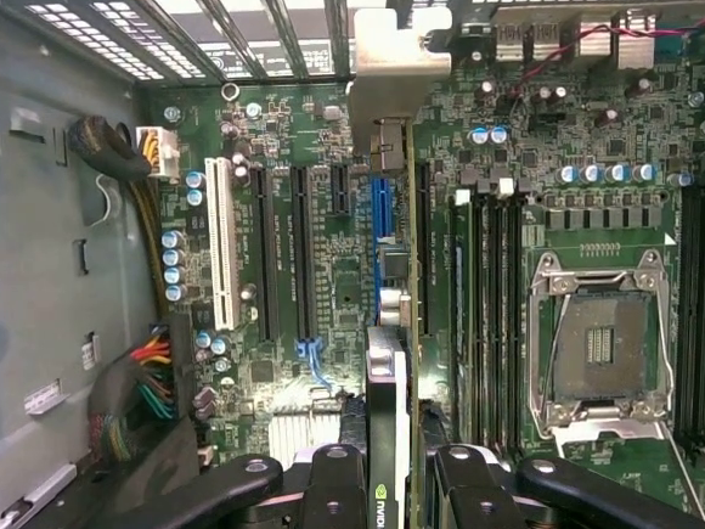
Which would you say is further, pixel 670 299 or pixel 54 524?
pixel 670 299

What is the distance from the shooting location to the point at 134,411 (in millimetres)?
205

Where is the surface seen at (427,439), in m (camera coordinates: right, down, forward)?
(0.019, 0.045, 0.123)

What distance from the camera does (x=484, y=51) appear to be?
0.236 meters

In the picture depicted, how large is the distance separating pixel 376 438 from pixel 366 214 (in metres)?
0.140

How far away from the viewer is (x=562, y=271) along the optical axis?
250 mm

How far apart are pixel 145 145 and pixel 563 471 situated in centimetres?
20.9

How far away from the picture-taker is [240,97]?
0.806 ft

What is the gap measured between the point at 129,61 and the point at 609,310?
262 mm

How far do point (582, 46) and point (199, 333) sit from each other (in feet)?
0.759

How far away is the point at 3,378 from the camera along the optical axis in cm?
15.0

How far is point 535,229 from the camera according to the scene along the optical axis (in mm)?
249

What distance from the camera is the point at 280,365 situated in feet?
0.845

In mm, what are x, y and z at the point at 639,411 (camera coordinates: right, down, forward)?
(156, 80, 253)

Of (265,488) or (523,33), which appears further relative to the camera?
(523,33)

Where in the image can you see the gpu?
[387,395]

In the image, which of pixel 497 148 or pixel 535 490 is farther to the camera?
pixel 497 148

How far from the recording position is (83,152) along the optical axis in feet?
0.608
